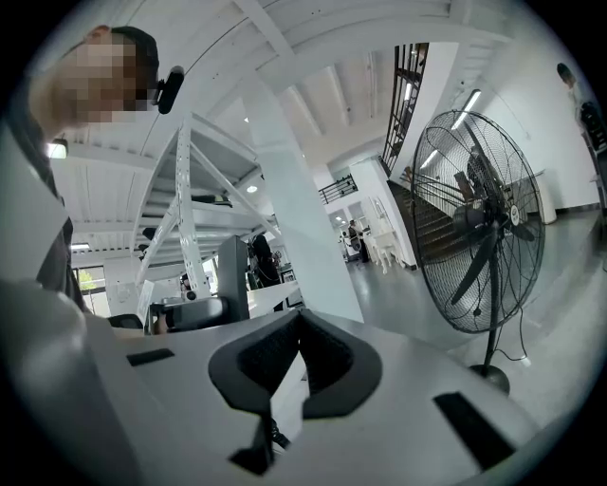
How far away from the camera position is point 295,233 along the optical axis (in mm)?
706

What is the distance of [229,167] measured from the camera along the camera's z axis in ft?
2.80

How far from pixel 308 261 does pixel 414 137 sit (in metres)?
4.02

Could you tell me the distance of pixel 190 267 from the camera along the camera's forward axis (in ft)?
1.07

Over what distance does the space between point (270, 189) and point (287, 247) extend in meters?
0.33

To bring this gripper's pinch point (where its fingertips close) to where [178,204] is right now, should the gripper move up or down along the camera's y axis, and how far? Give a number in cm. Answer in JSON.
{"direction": "up", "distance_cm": 16.0}

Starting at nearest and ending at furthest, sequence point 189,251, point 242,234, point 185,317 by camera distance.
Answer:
point 185,317 < point 189,251 < point 242,234

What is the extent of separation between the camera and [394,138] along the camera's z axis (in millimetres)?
3850

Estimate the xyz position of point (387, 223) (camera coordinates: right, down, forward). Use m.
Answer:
(1.719, -0.354, 2.726)

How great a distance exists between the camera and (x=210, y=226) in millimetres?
645

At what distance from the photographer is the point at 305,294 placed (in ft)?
2.26

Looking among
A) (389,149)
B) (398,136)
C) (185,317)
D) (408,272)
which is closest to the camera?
(185,317)

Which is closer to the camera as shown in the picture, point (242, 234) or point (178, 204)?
point (178, 204)

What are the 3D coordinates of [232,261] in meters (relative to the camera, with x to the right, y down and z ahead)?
(-0.086, 0.025, 0.160)

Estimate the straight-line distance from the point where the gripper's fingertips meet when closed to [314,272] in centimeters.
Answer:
59.0

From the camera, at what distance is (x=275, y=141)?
0.74 meters

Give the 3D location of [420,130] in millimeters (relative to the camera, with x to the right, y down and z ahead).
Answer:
(2501, -2376, 2113)

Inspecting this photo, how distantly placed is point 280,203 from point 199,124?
0.58 m

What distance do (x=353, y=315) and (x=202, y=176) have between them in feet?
4.13

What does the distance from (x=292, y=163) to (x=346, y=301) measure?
30.34 inches

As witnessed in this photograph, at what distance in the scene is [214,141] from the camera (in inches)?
24.12

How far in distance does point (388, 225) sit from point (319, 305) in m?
2.70

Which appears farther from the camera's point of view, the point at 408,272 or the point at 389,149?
the point at 389,149

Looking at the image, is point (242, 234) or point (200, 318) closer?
point (200, 318)

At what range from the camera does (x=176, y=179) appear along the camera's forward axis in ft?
1.14

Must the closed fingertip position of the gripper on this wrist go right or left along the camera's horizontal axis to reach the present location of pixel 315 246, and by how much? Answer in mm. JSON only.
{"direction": "right", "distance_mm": 58}

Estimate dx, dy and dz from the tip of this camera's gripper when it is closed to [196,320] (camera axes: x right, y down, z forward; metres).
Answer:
(-0.111, 0.034, 0.016)
